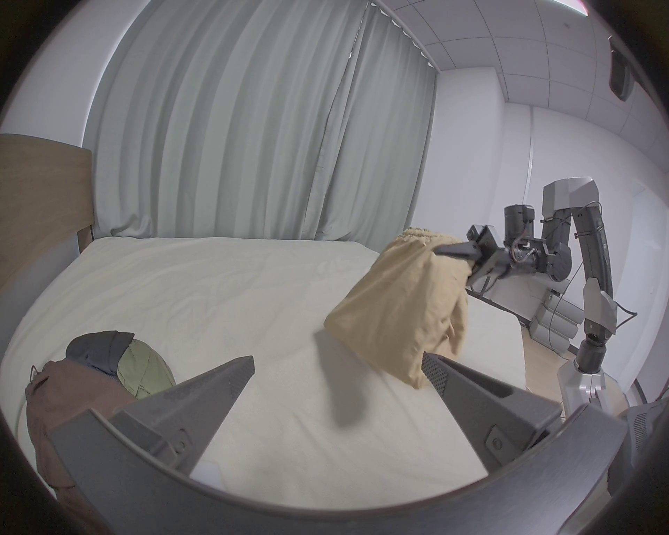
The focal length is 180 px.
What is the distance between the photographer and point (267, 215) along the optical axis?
3.778ft

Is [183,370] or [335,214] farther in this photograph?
[335,214]

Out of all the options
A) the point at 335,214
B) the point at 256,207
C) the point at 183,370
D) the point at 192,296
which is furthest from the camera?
the point at 335,214

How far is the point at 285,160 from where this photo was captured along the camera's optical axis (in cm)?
106.4

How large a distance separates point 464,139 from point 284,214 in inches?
83.24

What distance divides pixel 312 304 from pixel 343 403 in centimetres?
31.5

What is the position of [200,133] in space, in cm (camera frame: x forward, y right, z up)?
(68.9, -72.4, 72.4)

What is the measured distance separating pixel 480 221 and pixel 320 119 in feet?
6.035

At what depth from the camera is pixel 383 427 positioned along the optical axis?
0.754 ft

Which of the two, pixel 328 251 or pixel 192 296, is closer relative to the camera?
pixel 192 296

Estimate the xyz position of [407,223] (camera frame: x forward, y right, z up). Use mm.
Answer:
(2061, 886, 540)

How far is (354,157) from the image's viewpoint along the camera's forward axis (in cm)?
132.7

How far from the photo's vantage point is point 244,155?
0.896 m

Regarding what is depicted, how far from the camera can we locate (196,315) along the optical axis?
36.2 centimetres

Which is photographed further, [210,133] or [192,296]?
[210,133]

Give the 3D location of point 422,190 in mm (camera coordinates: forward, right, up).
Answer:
(1940, 1057, 938)

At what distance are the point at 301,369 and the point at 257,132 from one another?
1.214 metres

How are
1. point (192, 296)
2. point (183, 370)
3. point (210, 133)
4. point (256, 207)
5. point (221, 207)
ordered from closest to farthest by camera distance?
point (183, 370) → point (192, 296) → point (210, 133) → point (221, 207) → point (256, 207)

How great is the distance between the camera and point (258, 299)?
0.497m

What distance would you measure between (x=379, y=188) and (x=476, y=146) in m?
1.280

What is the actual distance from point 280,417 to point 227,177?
116.7 centimetres

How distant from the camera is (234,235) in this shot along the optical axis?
106.6cm

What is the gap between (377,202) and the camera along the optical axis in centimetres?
169.0
